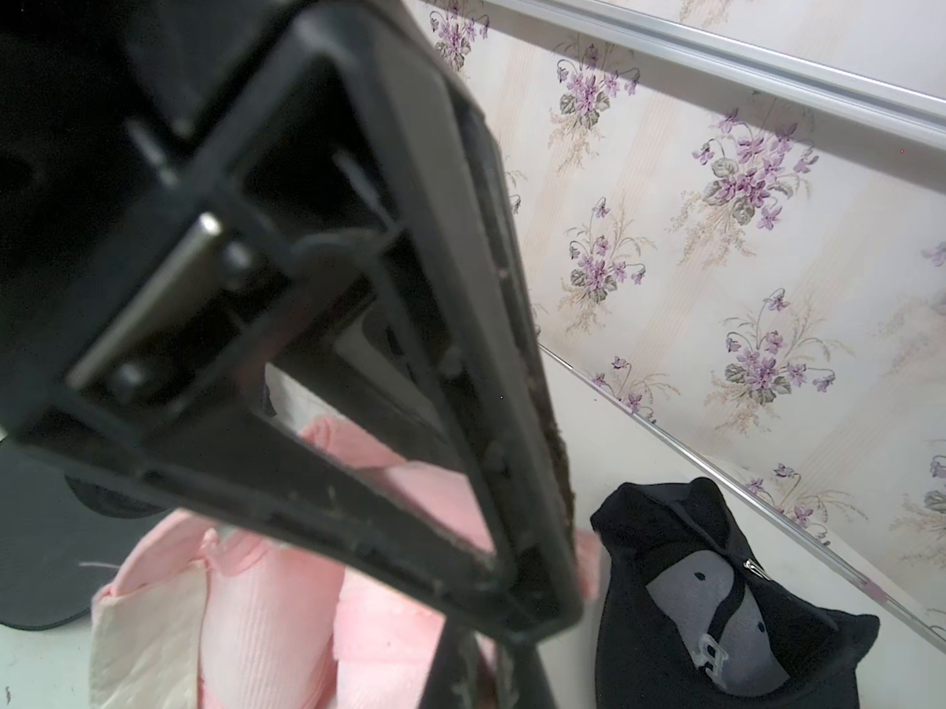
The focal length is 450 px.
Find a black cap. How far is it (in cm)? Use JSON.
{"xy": [725, 664], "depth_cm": 38.3}
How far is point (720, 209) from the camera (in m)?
0.518
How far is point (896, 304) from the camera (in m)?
0.443
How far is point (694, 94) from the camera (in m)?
0.499
